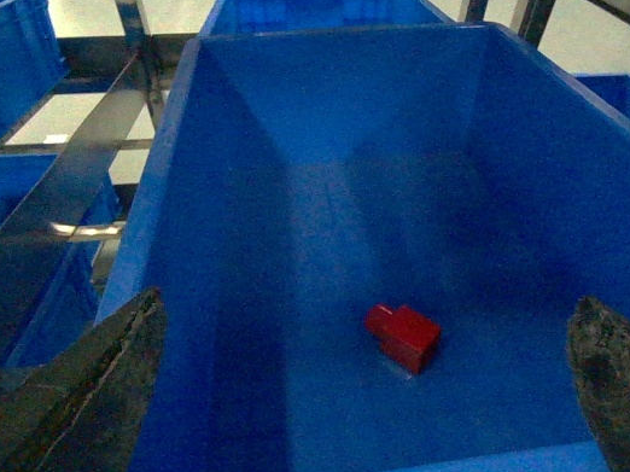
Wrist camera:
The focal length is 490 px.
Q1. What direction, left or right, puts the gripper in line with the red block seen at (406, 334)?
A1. Pretty sure it's right.

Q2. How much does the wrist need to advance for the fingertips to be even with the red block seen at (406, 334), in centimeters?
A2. Roughly 19.5 cm.

